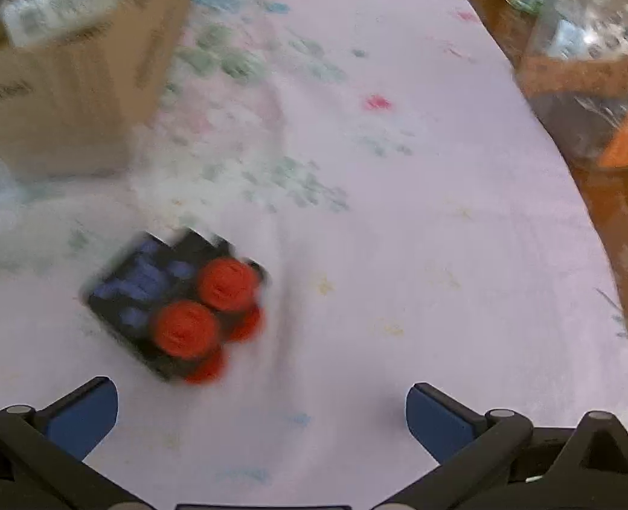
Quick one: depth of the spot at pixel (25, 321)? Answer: About 16.1 cm.
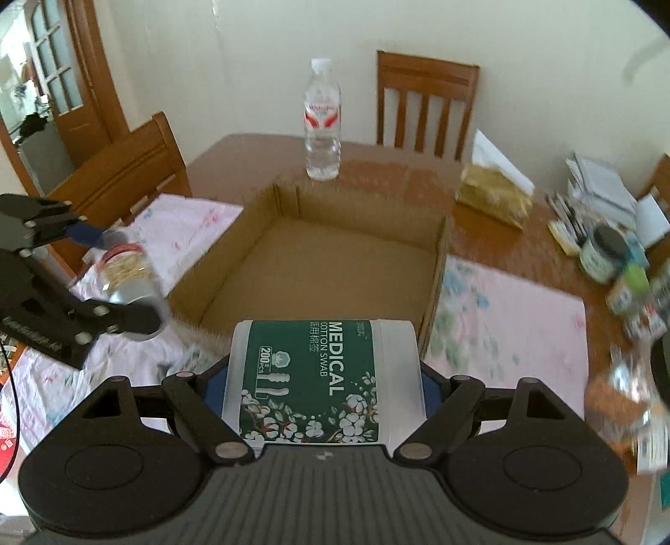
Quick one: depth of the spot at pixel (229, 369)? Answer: About 11.3 cm.
